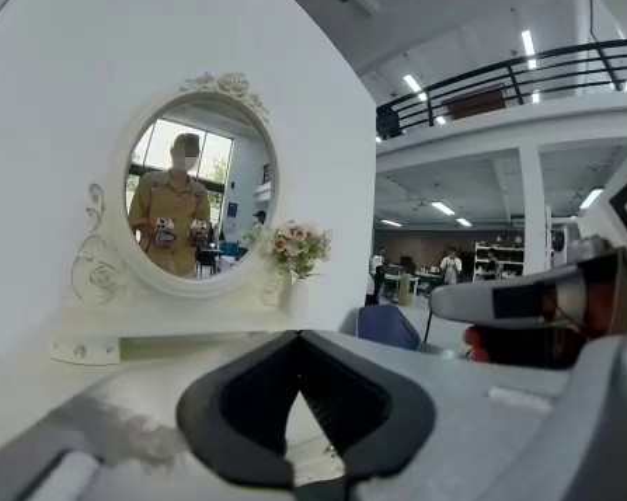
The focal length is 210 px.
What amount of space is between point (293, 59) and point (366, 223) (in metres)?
0.859

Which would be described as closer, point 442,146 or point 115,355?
point 115,355

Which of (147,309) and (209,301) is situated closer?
(147,309)

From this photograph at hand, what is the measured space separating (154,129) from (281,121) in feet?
1.392

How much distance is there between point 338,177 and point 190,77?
0.692 m

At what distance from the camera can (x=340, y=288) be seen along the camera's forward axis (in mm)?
999

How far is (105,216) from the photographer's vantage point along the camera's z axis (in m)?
0.368

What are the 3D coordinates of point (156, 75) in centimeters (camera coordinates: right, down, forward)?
(-43.3, -48.1, 37.0)

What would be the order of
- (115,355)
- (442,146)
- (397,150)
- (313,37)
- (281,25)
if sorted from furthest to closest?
(397,150), (442,146), (313,37), (281,25), (115,355)

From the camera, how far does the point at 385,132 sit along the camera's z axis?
3.283 meters

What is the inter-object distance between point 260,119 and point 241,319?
632mm

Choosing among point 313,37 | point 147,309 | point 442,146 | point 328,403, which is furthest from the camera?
point 442,146

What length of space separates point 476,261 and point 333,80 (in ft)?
21.761

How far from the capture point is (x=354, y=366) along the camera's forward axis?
7.7cm

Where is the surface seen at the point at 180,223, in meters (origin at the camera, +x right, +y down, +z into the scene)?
(-0.368, -0.067, 0.514)

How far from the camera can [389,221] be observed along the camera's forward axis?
512.9 centimetres

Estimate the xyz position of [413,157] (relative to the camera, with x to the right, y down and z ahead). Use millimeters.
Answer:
(1445, -1274, 2715)

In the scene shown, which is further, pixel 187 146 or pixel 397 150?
pixel 397 150

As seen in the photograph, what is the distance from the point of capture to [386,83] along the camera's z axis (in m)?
4.454

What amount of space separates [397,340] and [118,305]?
3.737 feet

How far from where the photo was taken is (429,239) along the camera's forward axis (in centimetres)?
580.0

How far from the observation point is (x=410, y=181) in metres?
3.942

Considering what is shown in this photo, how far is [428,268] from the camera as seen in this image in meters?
5.577
